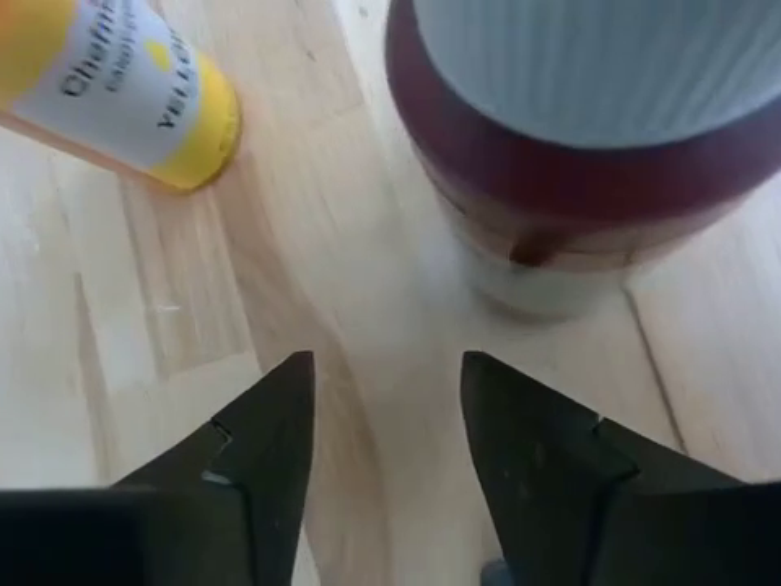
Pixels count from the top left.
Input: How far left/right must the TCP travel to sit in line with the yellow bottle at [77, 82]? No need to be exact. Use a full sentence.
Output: With respect to the gripper tips, the lateral displacement of the yellow bottle at [77, 82] is 54 millimeters left.
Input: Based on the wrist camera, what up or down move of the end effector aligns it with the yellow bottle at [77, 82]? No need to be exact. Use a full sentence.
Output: The up/down offset of the yellow bottle at [77, 82] from the tool axis, in the end effector's frame, is 57 millimeters up.
